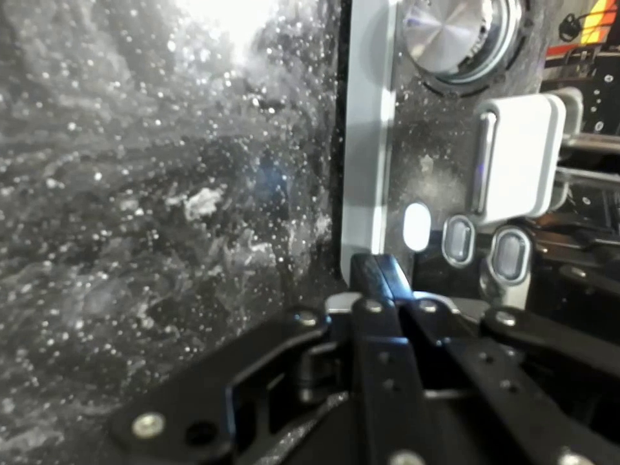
0.21 metres — is the pale lever at pixel (520, 154) closer than that to the camera?
A) No B) Yes

B) Yes

0.06 metres — is the round metal knob at pixel (443, 35) closer than that to the camera?
A) No B) Yes

A) No

0.36 metres — is the brightly lit oval button at pixel (418, 226) closer than that to the camera?
A) No B) Yes

B) Yes

0.086 metres — is the surface at (299, 153) closer than that to the camera?
A) Yes B) No

B) No

0.3 metres — is the surface at (297, 209) closer than that to the camera?
A) Yes B) No

A) Yes

0.073 metres — is the surface at (279, 315) closer than that to the camera?
A) Yes B) No

B) No

How far does the surface at (409, 375) lie from the point of view of this shot?
A) 0.046 metres B) 0.093 metres C) 0.186 metres

B) 0.093 metres

